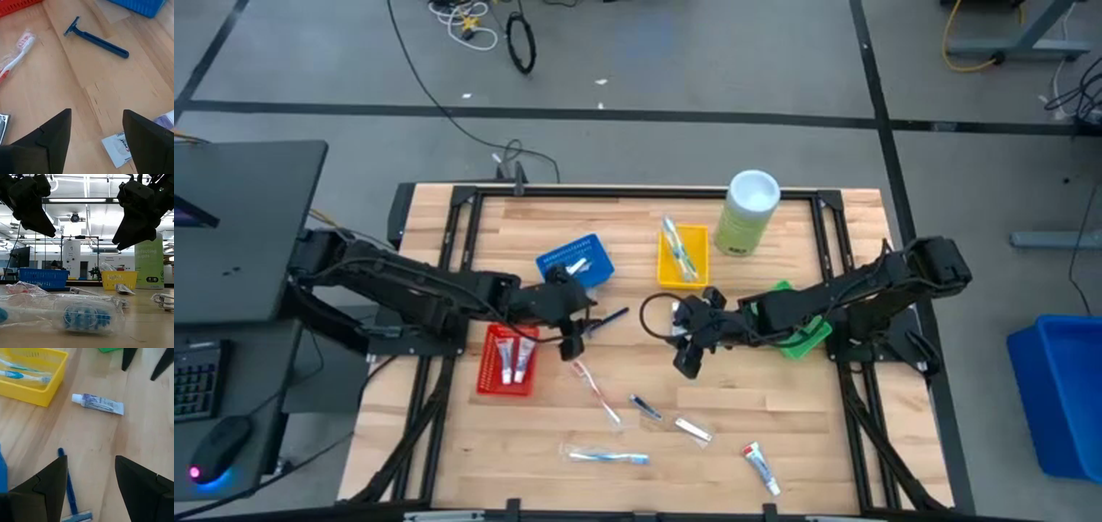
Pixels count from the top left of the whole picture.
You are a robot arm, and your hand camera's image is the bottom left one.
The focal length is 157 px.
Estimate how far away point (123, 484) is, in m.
0.091
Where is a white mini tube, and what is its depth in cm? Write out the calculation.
Pixel: (98, 403)
Opposite edges: (71, 397), (124, 408)
Size in pixels = sqrt((124 - 71)**2 + (408 - 397)**2) = 54 px
Physical size ~ 10.2 cm
Distance from the camera = focal length * physical size / size in pixels = 157 * 10.2 / 54 = 29.7 cm
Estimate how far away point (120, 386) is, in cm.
33.5
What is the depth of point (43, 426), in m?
0.285
